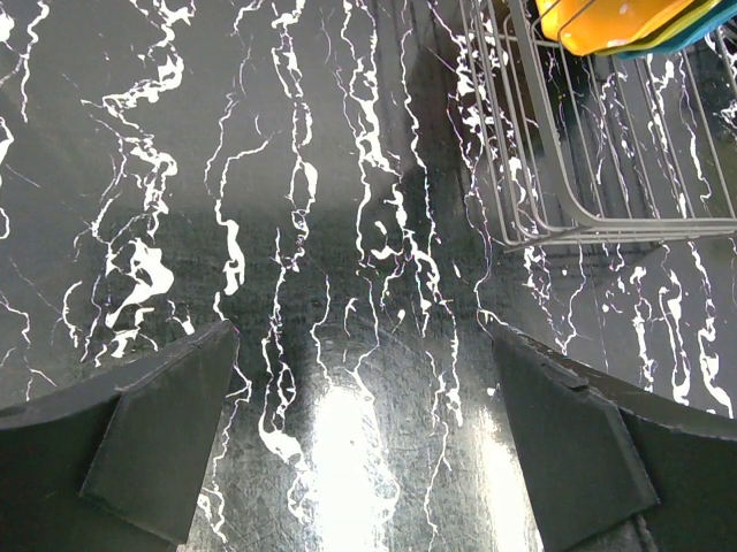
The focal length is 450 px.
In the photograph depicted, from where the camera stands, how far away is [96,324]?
0.899ft

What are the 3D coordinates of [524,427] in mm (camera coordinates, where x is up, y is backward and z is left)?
(-40, -122, -42)

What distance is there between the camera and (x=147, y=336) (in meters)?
0.281

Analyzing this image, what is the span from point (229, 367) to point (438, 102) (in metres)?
0.319

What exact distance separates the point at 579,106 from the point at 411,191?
21.1 centimetres

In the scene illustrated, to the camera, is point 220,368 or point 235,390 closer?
point 220,368

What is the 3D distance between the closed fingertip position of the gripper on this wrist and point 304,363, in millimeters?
165

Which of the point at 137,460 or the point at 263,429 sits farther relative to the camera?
the point at 263,429

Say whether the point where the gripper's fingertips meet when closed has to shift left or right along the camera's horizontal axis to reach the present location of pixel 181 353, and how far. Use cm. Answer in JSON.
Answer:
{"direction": "left", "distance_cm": 4.4}

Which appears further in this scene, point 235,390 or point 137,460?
point 235,390

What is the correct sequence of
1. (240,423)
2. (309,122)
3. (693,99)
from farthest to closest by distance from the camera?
1. (693,99)
2. (309,122)
3. (240,423)

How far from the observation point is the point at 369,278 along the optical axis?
1.088 feet

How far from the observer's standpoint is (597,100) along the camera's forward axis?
44.1 centimetres

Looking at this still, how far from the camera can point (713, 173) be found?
466mm

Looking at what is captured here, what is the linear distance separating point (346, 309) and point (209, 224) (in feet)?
0.366

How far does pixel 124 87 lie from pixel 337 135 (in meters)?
0.154

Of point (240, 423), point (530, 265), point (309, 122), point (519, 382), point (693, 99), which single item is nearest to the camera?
point (519, 382)

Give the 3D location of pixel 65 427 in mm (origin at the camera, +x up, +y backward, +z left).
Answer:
(-22, -66, 46)

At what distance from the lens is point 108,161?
0.298 m

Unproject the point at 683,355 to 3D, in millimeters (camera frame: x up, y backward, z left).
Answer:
(-68, -400, -282)

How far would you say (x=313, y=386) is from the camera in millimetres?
303

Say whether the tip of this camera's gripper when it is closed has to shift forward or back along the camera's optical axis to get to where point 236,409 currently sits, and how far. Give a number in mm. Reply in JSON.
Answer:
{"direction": "forward", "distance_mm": 137}

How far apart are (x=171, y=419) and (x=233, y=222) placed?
0.229 meters

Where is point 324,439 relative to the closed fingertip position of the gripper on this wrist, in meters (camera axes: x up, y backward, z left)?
(-0.087, -0.148, 0.029)

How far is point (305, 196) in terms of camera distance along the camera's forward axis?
33.2cm

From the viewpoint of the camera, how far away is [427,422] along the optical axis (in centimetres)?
32.0

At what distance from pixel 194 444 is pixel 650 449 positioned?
4.01 inches
